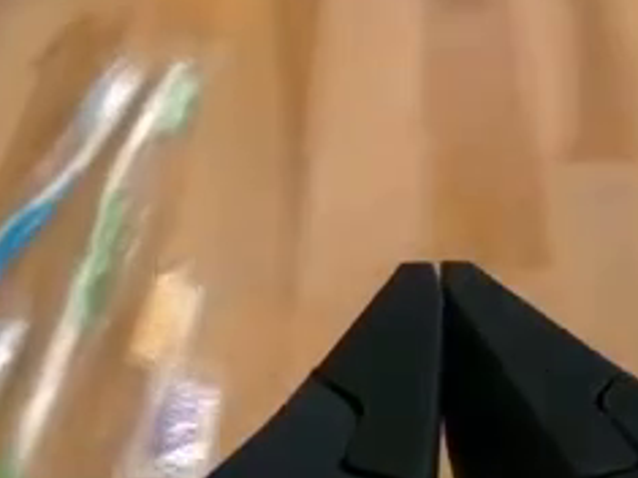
- So how far is point [55, 33] from point [248, 164] in centimetres? Answer in JSON.
- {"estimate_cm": 12.6}
- Depth difference? point [172, 153] vs. point [204, 370]. Use centimetres. Answer in JSON.
- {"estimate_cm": 5.7}
- Is point [237, 313] in excess of 20 cm from the lens? Answer in JSON.
- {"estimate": true}
- Tell me the distance from the viewpoint to point [88, 392]. Use centimetres. Answer in JSON.
- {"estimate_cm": 29.3}
- Which is the more distant of point [55, 33] and point [248, 164]? Answer in JSON.
- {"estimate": "point [55, 33]"}
